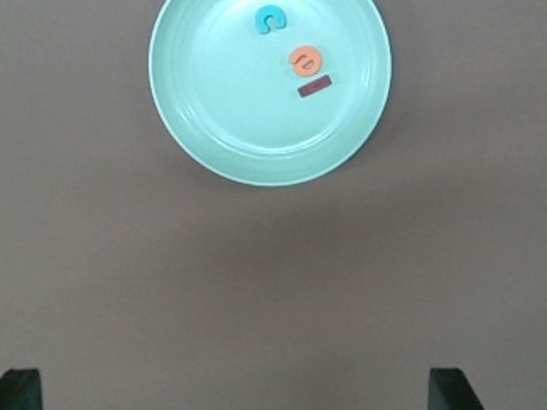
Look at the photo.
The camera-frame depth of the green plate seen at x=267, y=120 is 560 millimetres.
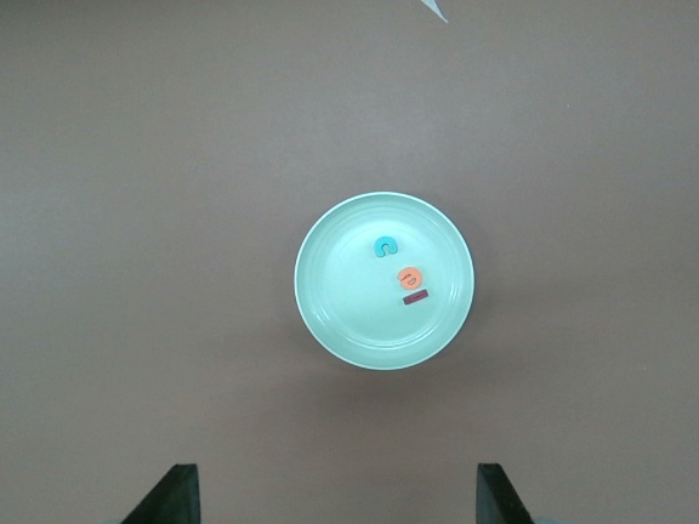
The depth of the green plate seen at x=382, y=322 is 542 millimetres.
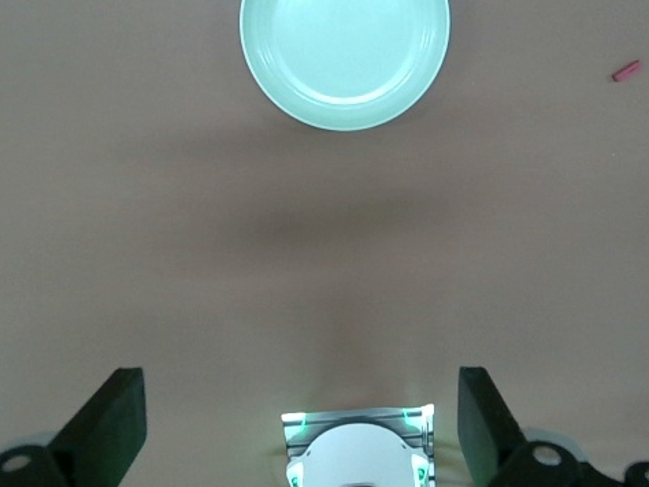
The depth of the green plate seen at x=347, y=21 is 515 millimetres.
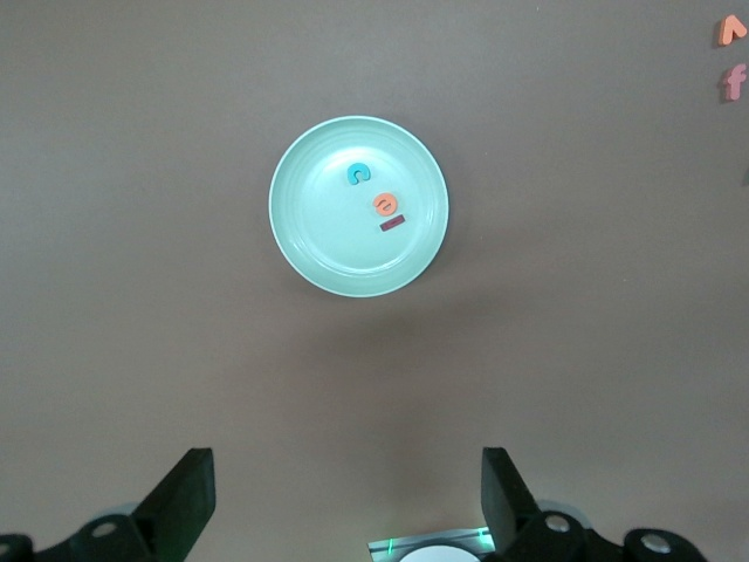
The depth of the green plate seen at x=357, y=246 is 527 millimetres.
